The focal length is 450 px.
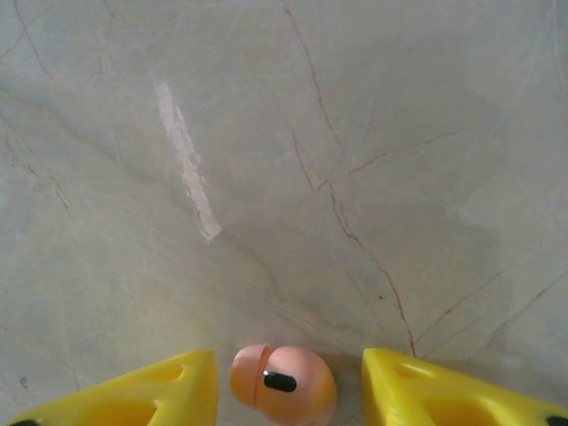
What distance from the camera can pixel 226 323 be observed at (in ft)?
0.319

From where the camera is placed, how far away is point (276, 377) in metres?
0.086

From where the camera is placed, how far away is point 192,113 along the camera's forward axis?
8.7 centimetres

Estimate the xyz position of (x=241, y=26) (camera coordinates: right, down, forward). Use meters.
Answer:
(-0.008, -0.034, 0.081)

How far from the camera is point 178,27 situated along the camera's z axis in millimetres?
84

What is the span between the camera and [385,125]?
0.081m

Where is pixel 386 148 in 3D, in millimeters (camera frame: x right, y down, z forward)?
(19, -12, 82)

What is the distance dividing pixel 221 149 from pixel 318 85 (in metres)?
0.023

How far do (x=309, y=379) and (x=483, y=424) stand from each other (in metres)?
0.031

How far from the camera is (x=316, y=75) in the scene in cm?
8.1

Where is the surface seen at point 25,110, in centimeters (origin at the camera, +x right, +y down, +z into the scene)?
(-5.6, -2.2, 9.4)

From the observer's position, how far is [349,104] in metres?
0.081

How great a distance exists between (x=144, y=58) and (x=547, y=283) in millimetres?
88

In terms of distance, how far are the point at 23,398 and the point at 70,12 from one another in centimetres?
9.6

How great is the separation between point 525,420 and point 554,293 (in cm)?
2.9

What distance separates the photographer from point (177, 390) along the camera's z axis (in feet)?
0.239

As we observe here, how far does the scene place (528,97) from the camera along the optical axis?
0.075m

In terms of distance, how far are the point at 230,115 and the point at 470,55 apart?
44 millimetres
